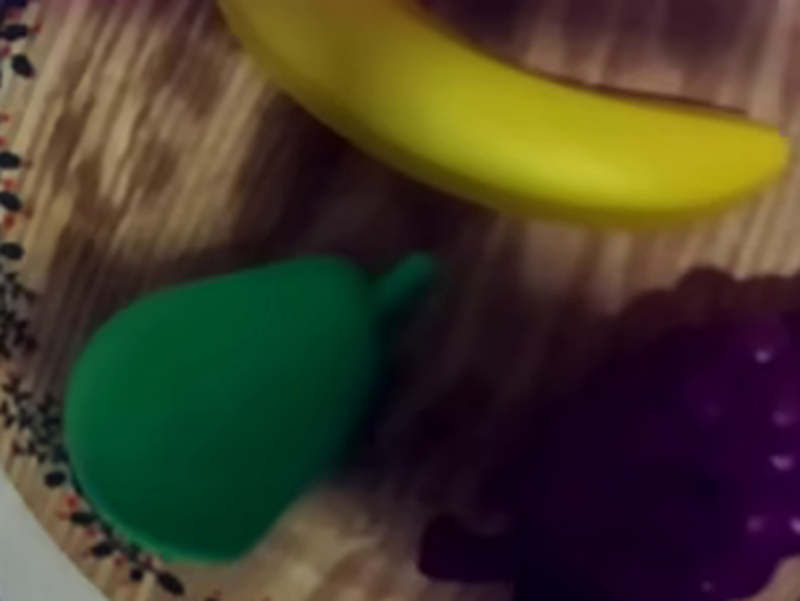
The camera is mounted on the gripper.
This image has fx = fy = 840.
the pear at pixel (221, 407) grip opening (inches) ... 2
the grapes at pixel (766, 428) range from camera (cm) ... 14
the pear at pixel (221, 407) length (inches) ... 3
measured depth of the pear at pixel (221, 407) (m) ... 0.17
